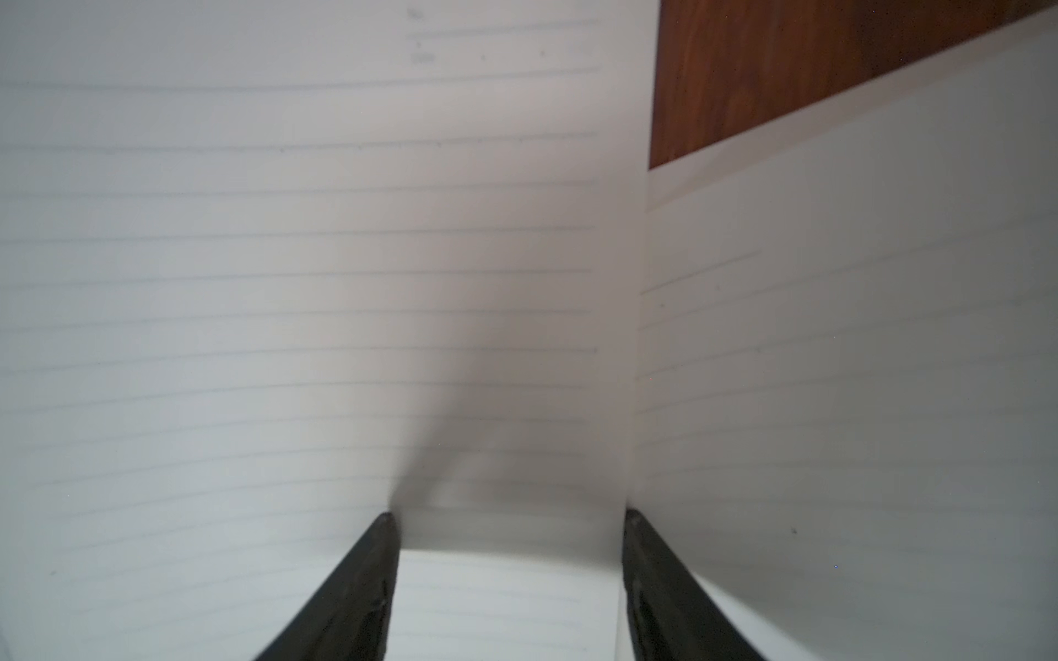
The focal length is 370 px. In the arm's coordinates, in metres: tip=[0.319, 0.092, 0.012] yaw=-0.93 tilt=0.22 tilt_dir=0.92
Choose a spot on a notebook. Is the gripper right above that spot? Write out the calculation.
Notebook: at (354, 297)
Spot straight below the gripper: (518, 529)
Error right in the picture ≈ -0.037 m
Error up in the picture ≈ 0.058 m
Picture right, in the arm's axes = (cos(yaw), sin(yaw)) = (cos(-0.93), sin(-0.93)) = (0.598, -0.802)
Picture up, in the arm's axes = (-sin(yaw), cos(yaw)) = (0.802, 0.598)
Move = error right · picture right + error up · picture up = -0.037 · (0.598, -0.802) + 0.058 · (0.802, 0.598) = (0.024, 0.064) m
Goal = tip + move = (0.319, 0.092) + (0.024, 0.064) = (0.343, 0.156) m
Distance to move = √(0.024² + 0.064²) = 0.068 m
Lined up (within 0.02 m)? 0.068 ≥ 0.02, so no
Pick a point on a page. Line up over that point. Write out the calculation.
Page: at (846, 448)
Spot straight below the gripper: (518, 529)
Error right in the picture ≈ 0.075 m
Error up in the picture ≈ 0.027 m
Picture right, in the arm's axes = (cos(yaw), sin(yaw)) = (cos(-0.93), sin(-0.93)) = (0.598, -0.802)
Picture up, in the arm's axes = (-sin(yaw), cos(yaw)) = (0.802, 0.598)
Move = error right · picture right + error up · picture up = 0.075 · (0.598, -0.802) + 0.027 · (0.802, 0.598) = (0.067, -0.044) m
Goal = tip + move = (0.319, 0.092) + (0.067, -0.044) = (0.386, 0.048) m
Distance to move = √(0.067² + (-0.044)²) = 0.080 m
Lined up to begin with (within 0.02 m)? 0.080 ≥ 0.02, so no
